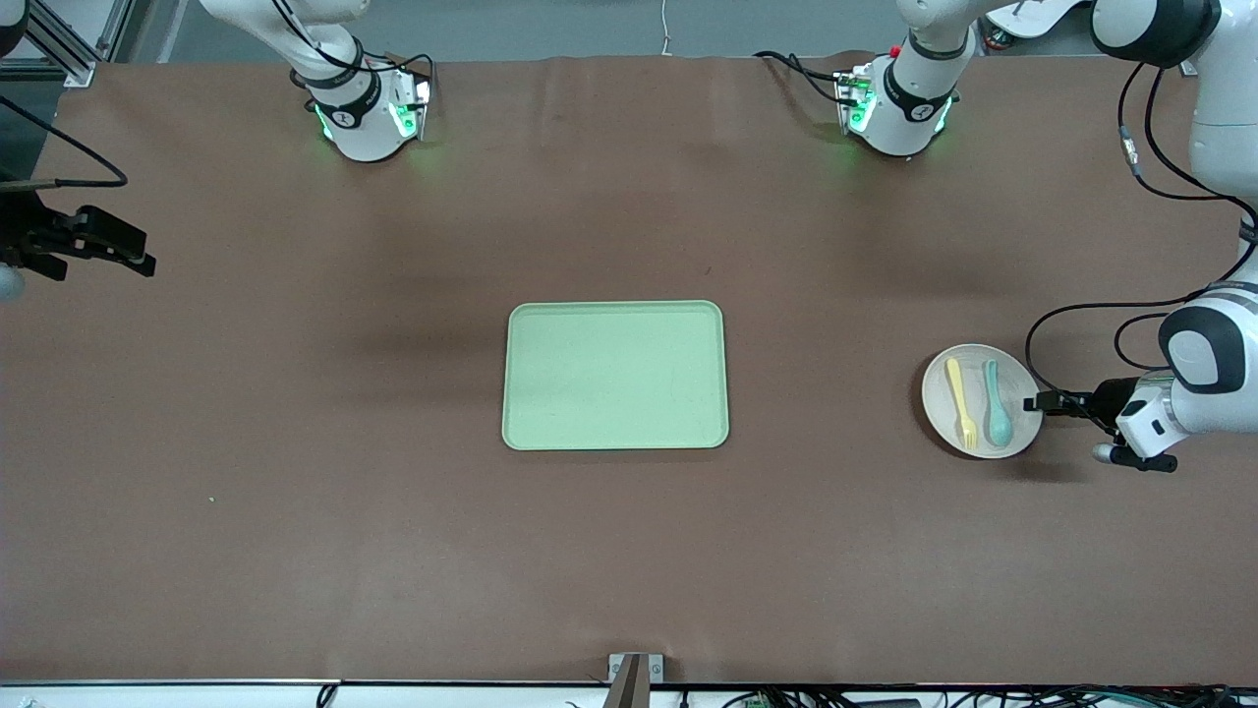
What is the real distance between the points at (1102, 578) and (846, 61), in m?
1.07
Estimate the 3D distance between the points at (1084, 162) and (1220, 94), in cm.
68.4
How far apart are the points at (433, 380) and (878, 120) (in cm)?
96.6
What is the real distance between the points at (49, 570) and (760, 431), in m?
1.16
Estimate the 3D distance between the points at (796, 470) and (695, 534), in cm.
19.8
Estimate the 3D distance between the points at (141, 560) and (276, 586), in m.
0.23
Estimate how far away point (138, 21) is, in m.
2.55
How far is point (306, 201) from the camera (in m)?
1.27
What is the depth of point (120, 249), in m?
0.60
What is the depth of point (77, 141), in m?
1.33
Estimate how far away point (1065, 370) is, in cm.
112.1
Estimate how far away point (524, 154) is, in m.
1.31
